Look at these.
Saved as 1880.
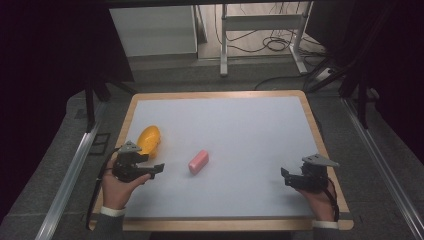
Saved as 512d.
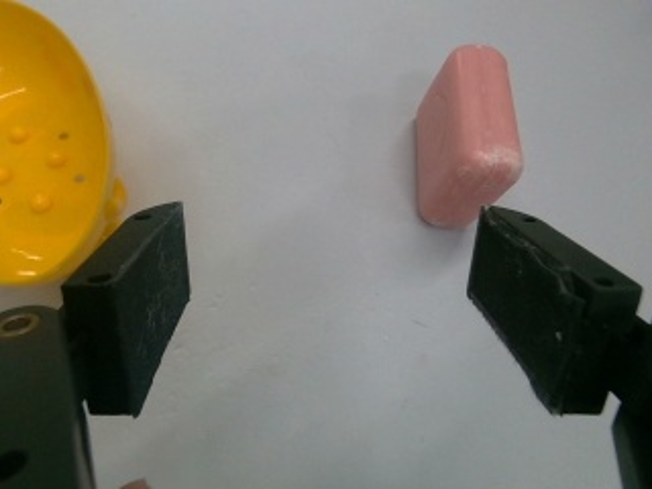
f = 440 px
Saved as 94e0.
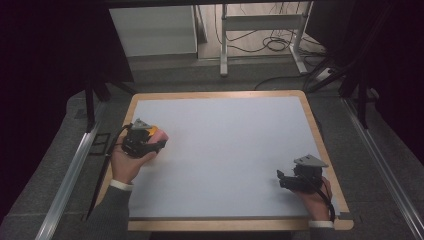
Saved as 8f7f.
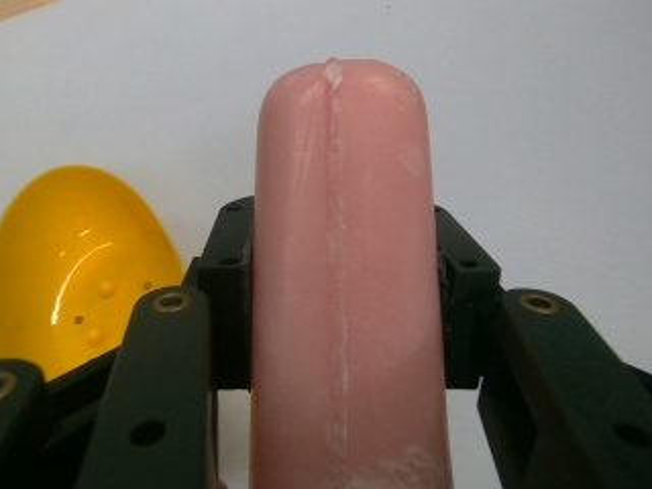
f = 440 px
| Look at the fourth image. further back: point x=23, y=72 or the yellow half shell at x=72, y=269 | Point x=23, y=72. |
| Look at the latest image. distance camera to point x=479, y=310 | 0.083 meters. |
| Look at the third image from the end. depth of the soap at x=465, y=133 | 0.191 meters. |
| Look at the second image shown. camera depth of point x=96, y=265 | 0.076 meters. |
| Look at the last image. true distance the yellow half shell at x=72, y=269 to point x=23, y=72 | 0.168 meters. |
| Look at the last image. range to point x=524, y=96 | 0.291 meters. |
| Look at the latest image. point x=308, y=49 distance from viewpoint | 0.298 meters. |
